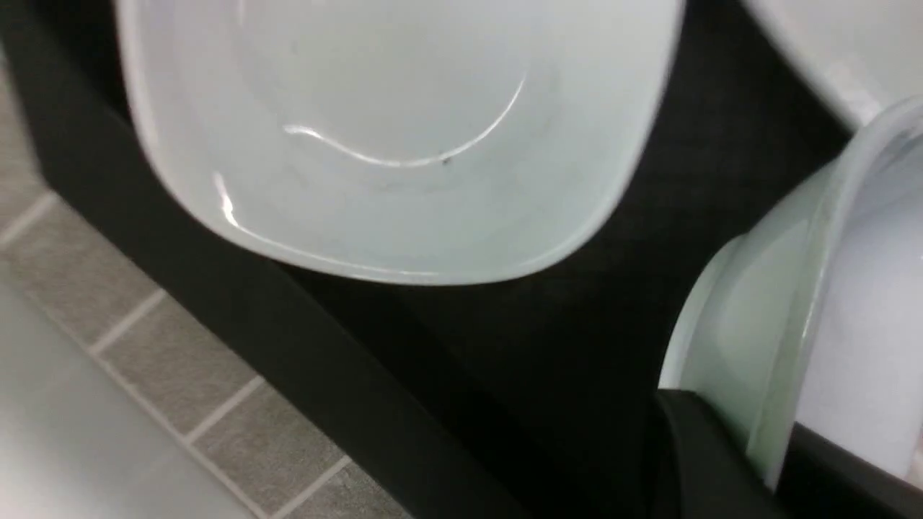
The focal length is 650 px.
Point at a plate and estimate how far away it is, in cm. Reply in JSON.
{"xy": [399, 139], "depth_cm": 17.6}
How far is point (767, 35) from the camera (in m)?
0.177
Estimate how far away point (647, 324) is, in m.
0.207
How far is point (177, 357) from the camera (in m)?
0.193
